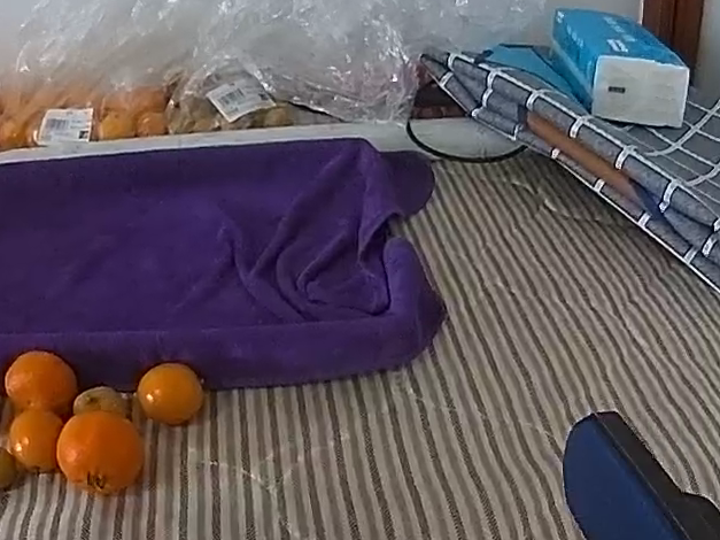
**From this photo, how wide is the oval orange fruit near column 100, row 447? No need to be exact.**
4 centimetres

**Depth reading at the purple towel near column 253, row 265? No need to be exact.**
46 centimetres

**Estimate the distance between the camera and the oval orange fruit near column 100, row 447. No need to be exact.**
32 centimetres

